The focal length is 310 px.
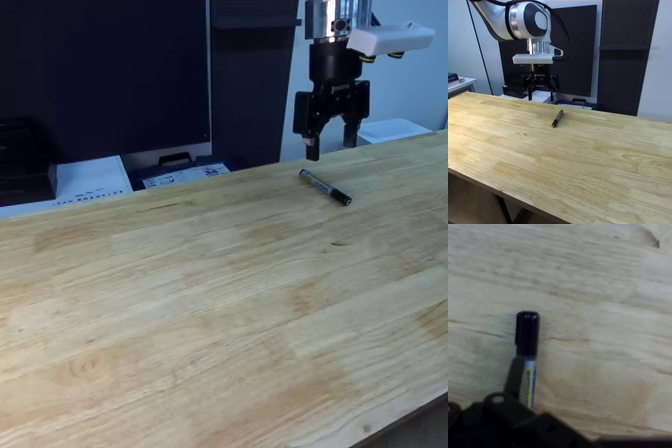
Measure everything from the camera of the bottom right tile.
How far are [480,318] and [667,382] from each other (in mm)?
173

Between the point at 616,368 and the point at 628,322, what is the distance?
0.04 metres

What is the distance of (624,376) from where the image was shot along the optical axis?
27.2 centimetres

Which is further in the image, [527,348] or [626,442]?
[527,348]

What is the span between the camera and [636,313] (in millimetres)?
265

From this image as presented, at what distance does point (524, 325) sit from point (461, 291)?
62 millimetres

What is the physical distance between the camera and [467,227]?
250 millimetres

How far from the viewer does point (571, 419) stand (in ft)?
0.90

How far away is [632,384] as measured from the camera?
0.27m

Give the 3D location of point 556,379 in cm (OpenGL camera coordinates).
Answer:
(-0.3, -3.8, -27.0)

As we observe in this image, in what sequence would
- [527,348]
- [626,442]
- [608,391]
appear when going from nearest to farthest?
[626,442]
[527,348]
[608,391]

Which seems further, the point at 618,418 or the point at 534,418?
the point at 618,418

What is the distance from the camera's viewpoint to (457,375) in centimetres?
26.6

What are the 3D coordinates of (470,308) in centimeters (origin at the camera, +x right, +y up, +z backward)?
(-7.6, 2.3, -25.9)

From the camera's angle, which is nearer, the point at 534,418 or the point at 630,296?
the point at 534,418

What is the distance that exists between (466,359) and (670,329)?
0.18 meters

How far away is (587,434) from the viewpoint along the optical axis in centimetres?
27.8

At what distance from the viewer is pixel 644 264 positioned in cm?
26.0

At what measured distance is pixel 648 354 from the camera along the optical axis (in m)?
0.27

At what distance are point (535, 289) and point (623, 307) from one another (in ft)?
0.25

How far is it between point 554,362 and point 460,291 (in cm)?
10.0

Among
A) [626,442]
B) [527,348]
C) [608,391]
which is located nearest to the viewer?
[626,442]

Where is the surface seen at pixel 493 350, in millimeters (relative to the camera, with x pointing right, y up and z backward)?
(-58, -13, -264)
